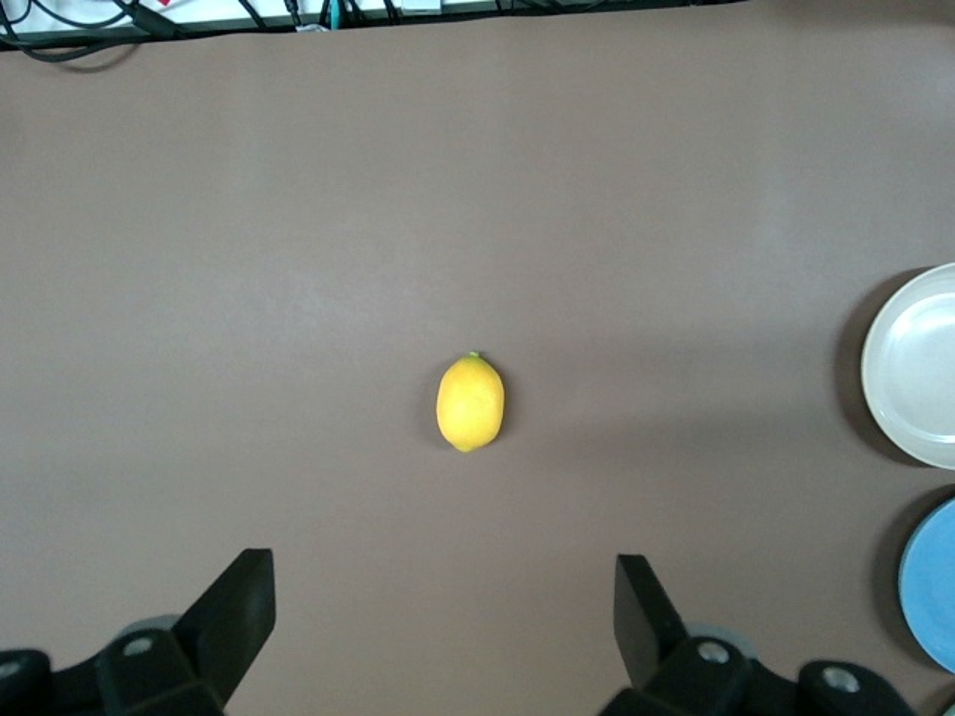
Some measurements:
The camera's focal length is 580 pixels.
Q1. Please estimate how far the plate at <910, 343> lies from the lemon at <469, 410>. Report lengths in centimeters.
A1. Roughly 43.0 cm.

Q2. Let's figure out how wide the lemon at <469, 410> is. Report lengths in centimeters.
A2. I'd say 5.9 cm.

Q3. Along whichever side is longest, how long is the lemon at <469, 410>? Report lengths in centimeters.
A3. 8.9 cm or so.

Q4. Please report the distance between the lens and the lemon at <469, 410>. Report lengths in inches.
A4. Roughly 20.3 in.

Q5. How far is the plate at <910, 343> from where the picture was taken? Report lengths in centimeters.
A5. I'd say 55.2 cm.

